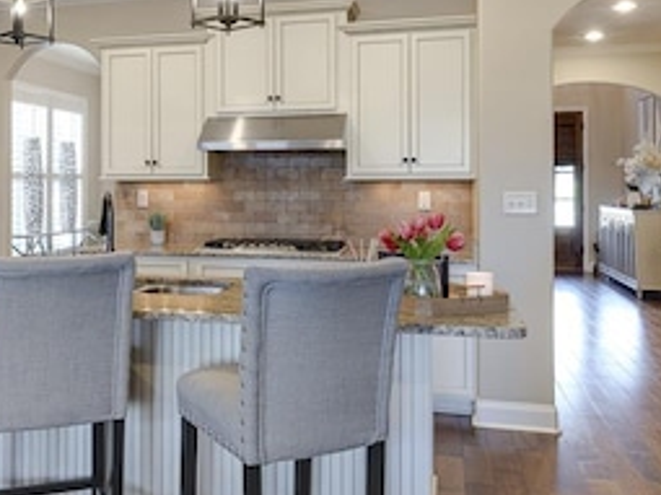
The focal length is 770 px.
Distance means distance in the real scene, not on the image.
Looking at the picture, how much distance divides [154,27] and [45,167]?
11.2ft

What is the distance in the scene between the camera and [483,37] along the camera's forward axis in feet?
13.8

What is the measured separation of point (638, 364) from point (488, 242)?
7.89 feet

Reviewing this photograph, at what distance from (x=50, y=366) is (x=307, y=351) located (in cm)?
78

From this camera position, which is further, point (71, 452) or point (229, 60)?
point (229, 60)

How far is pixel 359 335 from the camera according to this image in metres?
2.12

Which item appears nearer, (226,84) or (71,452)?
(71,452)

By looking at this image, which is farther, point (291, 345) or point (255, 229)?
point (255, 229)

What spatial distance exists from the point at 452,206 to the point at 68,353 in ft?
10.9

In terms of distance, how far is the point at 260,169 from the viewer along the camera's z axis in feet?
17.5

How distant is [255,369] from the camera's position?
2016mm

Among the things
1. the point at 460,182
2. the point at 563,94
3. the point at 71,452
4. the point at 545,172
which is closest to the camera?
the point at 71,452

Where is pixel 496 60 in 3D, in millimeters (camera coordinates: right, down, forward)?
(850, -996, 4192)

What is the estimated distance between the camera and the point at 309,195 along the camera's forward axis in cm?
532

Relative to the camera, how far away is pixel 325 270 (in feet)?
6.57

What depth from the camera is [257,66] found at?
4918 mm

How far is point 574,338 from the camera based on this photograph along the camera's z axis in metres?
7.05

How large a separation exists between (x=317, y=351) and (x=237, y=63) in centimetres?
328

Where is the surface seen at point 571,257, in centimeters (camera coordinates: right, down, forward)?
(363, 11, 1273)

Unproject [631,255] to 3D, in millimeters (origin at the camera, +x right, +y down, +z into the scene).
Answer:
(3471, 51, 9826)

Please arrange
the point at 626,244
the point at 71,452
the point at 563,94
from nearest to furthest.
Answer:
the point at 71,452, the point at 626,244, the point at 563,94

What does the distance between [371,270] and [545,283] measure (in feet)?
7.88

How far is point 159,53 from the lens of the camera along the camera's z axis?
5.03 meters
